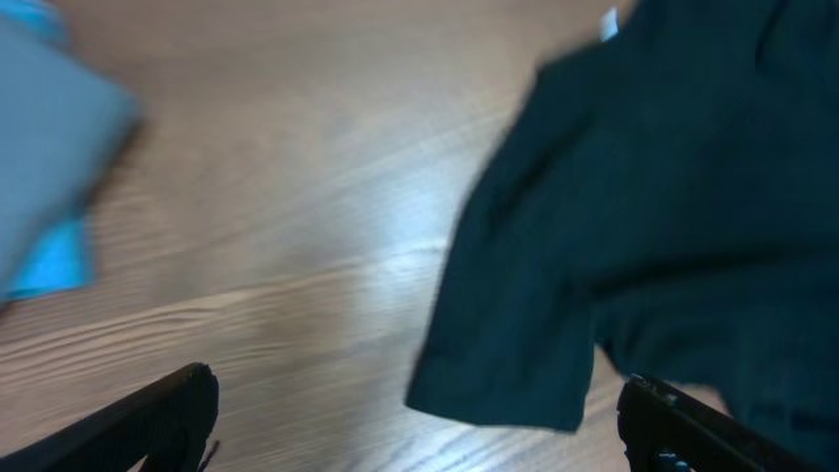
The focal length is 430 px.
Query: Distance the end effector must still advance to draw level with the black fabric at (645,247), in millimeters? Just the number.
Result: 292
Query: How much lateral travel brings the tool tip in line with the black fabric, in millimeters? Just the number. Positive means left.
Result: -216
